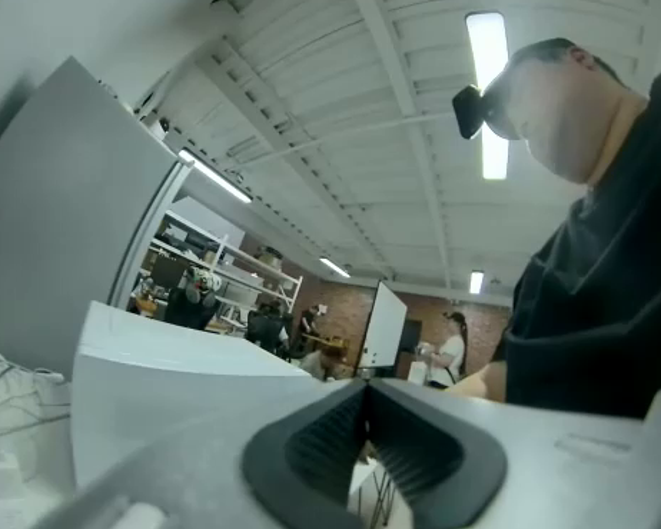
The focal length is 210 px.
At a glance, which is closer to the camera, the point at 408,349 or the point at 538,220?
the point at 538,220

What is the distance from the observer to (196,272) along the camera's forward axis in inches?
68.31

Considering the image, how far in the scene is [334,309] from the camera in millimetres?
4694

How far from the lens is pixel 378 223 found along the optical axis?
3.306 metres

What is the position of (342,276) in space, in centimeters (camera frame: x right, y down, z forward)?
(27.5, 27.6, 491.6)

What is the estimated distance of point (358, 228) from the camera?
3.648 m

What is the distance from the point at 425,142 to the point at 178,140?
312.4 centimetres

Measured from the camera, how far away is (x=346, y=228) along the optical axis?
131.25 inches

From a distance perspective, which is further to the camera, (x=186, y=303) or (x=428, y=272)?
(x=428, y=272)

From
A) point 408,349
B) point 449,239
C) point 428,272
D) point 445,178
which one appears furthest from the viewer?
point 428,272

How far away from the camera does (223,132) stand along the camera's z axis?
2.330 metres

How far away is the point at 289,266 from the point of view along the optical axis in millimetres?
4881

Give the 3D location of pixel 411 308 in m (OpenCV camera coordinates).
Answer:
(1.722, 0.935, 4.365)

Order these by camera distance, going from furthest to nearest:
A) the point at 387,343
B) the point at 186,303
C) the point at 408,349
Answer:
1. the point at 408,349
2. the point at 387,343
3. the point at 186,303

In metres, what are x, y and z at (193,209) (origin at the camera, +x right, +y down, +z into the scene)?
(-2.739, -1.110, 3.988)

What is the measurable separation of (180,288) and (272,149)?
163.1cm

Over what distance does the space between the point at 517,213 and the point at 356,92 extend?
2137 millimetres

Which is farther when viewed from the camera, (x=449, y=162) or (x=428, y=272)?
(x=428, y=272)

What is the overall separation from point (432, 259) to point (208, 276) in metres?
3.534

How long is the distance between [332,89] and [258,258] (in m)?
2.962

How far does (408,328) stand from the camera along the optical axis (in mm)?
3694

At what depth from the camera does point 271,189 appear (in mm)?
3293

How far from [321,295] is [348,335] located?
1.122m
